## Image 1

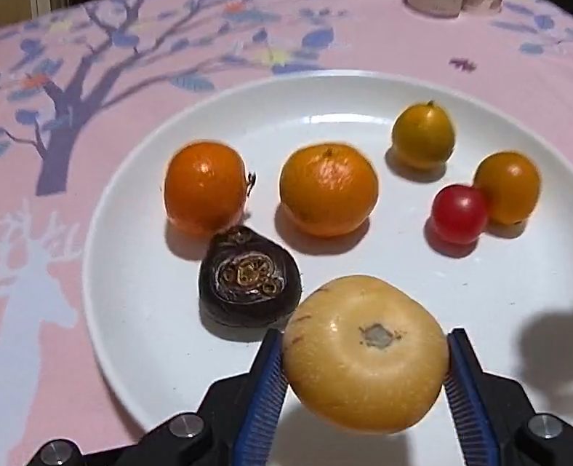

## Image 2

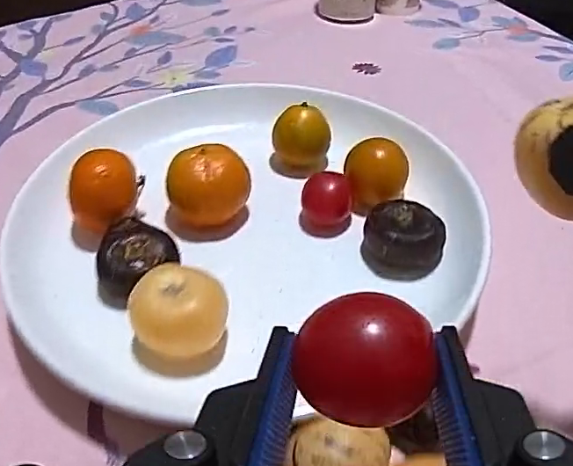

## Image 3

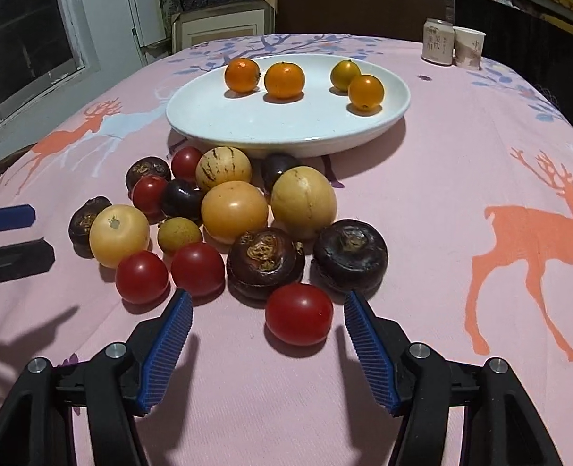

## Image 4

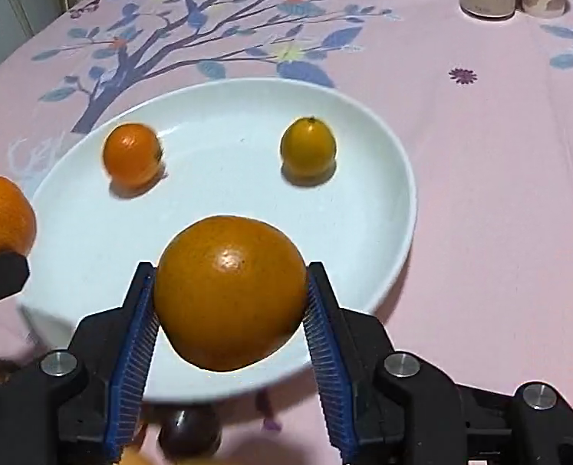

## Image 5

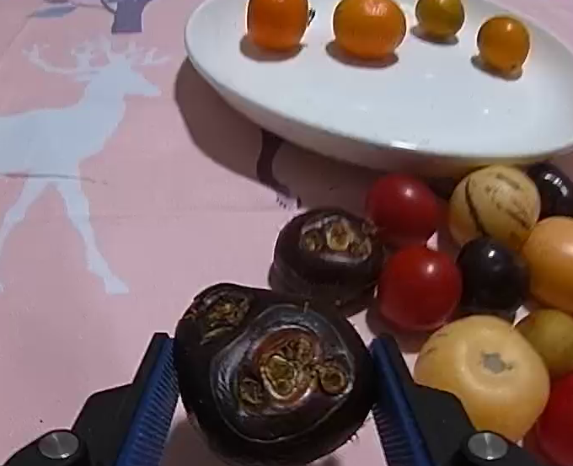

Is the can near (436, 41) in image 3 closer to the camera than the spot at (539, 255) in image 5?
No.
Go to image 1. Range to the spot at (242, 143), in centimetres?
Around 26.6 cm.
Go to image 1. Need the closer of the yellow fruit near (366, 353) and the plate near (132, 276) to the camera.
The yellow fruit.
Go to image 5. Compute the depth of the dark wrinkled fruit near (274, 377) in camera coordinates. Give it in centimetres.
Around 10.6 cm.
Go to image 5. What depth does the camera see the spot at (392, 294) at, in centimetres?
Around 17.4 cm.
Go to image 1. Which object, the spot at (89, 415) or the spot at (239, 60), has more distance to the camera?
The spot at (239, 60).
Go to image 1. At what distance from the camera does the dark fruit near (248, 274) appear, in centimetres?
Around 18.3 cm.
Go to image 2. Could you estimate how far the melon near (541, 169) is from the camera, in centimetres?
Around 13.4 cm.
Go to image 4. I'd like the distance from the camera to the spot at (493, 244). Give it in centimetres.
Around 27.1 cm.
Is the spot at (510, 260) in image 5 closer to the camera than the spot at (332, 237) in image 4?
Yes.
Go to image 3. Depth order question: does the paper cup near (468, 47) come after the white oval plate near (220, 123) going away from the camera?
Yes.
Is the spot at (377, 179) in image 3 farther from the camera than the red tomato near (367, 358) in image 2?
Yes.
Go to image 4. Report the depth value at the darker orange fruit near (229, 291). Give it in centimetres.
Around 10.4 cm.
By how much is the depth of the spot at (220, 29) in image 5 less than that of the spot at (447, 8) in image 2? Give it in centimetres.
30.1 cm.
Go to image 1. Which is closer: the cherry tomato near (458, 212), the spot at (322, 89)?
The cherry tomato near (458, 212).
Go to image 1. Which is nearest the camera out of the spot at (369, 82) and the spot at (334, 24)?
The spot at (369, 82).
